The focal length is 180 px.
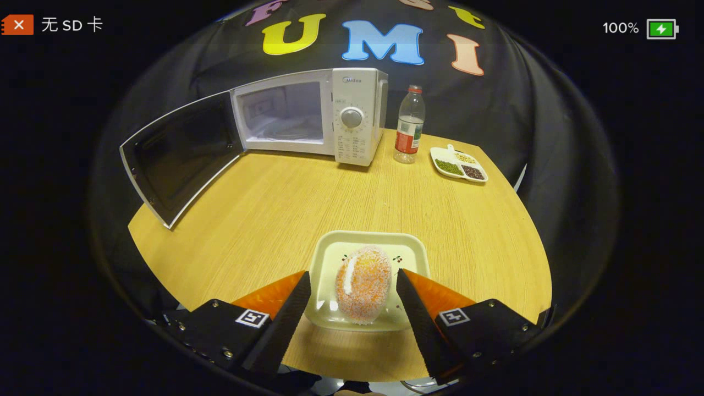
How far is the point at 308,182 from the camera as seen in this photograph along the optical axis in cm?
36.0

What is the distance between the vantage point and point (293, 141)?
41.2 cm

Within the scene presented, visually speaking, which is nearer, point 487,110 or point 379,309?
point 379,309

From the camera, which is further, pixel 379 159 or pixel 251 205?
pixel 379 159

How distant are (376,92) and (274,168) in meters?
0.308

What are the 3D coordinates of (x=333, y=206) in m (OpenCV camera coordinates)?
(-0.035, 0.009, 0.309)

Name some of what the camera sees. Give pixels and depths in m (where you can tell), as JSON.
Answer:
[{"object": "pale square plate", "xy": [410, 247], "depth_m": 0.247}, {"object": "white microwave", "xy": [352, 99], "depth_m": 0.265}, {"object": "wooden table", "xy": [285, 209], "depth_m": 0.302}, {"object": "orange sugared bun", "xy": [364, 282]}, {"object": "plastic bottle", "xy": [408, 126], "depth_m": 0.348}]

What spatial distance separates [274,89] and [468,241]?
0.554m

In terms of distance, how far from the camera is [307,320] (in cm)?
16.1

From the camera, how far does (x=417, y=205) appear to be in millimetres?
313

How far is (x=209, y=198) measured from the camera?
0.315 meters

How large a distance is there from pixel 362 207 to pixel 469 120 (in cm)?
70.8

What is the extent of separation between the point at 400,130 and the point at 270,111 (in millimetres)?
355

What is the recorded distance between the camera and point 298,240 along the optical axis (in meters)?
0.253

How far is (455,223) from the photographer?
277 mm

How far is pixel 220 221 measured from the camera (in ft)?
0.887

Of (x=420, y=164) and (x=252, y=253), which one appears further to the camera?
(x=420, y=164)

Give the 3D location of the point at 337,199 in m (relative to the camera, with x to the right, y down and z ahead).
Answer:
(-0.029, -0.005, 0.323)
